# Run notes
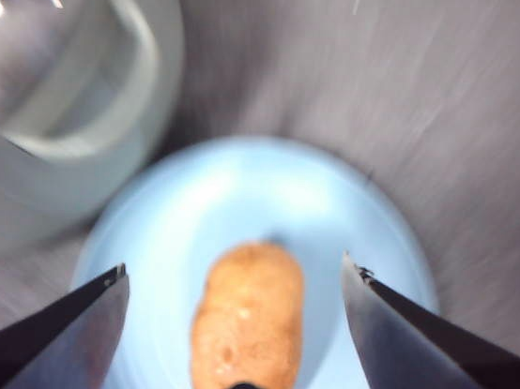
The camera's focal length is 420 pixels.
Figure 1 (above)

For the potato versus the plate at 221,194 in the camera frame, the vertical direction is down.
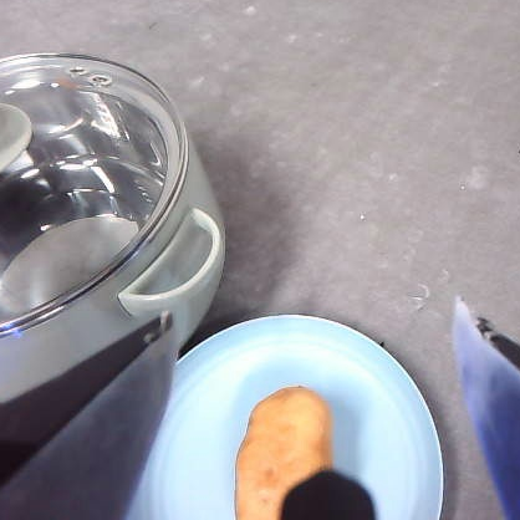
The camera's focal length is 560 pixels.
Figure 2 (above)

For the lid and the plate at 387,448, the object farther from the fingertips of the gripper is the lid.
